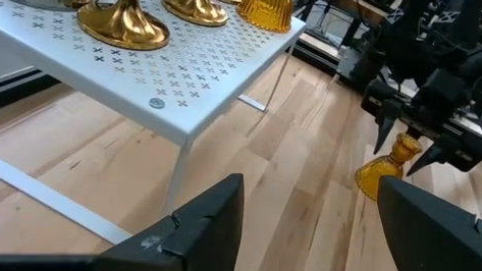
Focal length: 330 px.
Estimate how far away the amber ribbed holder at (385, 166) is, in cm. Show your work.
Actual size ≈ 10.7 cm
Edge pixels: (361, 190), (417, 141)
Apparent size = √((417 - 361)² + (190 - 141)²) = 74 px
Distance from the camera = focal length × actual size / apparent size = 330 × 10.7 / 74 = 47.7 cm
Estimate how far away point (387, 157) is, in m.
0.489
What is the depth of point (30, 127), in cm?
34.9
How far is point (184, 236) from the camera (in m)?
0.065
